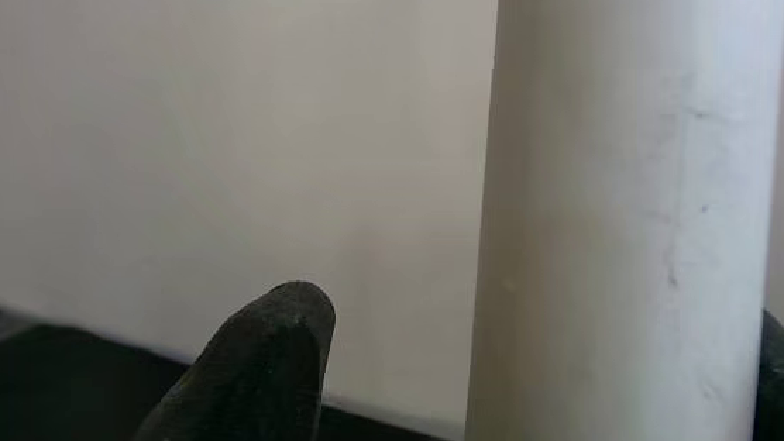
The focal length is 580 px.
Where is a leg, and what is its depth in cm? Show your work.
Position in the image: (622, 243)
Opposite edges: (483, 215), (767, 237)
Size in the image = sqrt((767 - 483)**2 + (237 - 215)**2) = 285 px
Physical size ~ 3.2 cm
Depth = focal length * physical size / size in the image = 580 * 3.2 / 285 = 6.5 cm
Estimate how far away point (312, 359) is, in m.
0.083
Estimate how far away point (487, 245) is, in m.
0.067
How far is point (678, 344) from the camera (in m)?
0.061
